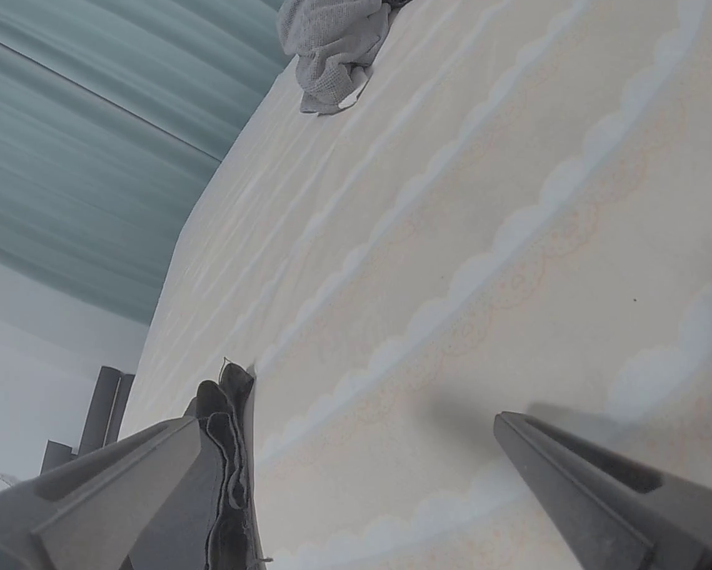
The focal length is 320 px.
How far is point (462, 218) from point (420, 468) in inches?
4.49

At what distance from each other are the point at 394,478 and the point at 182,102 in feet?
5.60

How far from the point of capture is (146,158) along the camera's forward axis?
4.690 ft

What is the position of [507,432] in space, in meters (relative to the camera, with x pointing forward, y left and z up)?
(0.085, -0.044, -0.043)

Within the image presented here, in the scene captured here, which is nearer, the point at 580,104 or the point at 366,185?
the point at 580,104

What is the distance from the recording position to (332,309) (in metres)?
0.21

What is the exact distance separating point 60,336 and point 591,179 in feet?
9.15

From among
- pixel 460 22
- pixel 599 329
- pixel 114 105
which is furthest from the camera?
pixel 114 105

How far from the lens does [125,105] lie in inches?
47.49

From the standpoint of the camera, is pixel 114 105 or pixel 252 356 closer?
pixel 252 356

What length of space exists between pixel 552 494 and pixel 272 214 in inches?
14.63

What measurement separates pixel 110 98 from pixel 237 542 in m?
1.82

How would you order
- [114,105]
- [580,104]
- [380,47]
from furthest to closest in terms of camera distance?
[114,105] → [380,47] → [580,104]

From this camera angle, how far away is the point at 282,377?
0.23 metres

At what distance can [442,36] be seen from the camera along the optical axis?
23.0 centimetres

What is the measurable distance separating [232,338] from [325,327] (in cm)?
16.5

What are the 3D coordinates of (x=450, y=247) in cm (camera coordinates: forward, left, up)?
(15.3, -4.6, 1.8)

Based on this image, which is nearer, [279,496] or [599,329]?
[599,329]

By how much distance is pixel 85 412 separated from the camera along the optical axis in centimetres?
192.9

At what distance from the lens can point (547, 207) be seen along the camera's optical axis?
11.9 centimetres

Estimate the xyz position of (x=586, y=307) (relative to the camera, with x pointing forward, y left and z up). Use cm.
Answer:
(9.6, -7.7, -0.8)

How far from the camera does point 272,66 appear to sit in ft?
4.12

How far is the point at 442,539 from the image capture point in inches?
3.95
